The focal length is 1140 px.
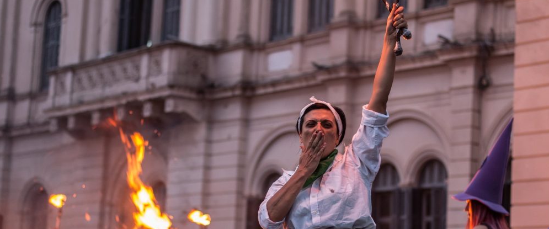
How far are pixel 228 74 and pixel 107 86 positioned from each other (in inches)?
133

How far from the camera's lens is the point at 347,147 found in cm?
553

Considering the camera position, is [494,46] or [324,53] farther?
[324,53]

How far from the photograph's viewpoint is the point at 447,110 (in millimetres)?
18895

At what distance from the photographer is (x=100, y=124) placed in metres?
25.5

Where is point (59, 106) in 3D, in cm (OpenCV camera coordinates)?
(-505, -19, 2668)

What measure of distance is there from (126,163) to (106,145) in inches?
32.4

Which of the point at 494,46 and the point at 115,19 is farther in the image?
the point at 115,19

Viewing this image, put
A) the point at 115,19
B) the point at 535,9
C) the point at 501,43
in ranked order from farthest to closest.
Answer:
1. the point at 115,19
2. the point at 501,43
3. the point at 535,9

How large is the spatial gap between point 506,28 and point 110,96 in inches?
394

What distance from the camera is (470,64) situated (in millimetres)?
18317

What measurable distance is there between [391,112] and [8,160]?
13366 mm

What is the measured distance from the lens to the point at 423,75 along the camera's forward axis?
19.5 meters

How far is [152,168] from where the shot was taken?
82.1 ft

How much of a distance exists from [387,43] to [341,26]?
15.7m

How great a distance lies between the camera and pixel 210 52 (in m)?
23.7

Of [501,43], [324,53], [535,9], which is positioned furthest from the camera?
[324,53]

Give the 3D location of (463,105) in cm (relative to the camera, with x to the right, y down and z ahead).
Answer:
(307, -15, 1847)

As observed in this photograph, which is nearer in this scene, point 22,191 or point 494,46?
point 494,46

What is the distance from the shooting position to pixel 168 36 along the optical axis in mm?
25260

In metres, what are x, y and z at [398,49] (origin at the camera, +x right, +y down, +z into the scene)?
(0.56, -0.29, 5.15)

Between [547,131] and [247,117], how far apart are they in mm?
12352

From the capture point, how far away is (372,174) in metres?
5.38
